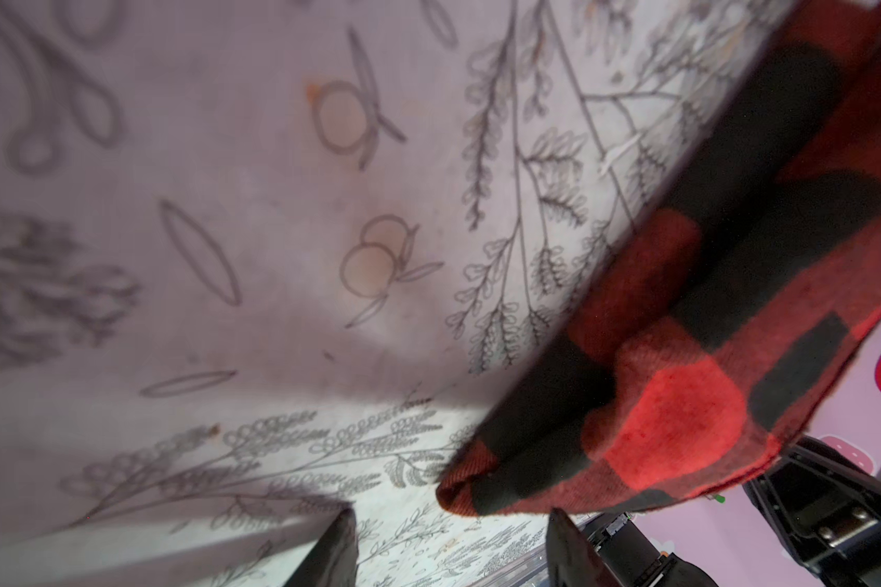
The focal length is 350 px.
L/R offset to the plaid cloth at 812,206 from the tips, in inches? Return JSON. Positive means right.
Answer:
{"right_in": 2.9}
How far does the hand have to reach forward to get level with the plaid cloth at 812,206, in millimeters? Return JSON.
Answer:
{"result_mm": 10}
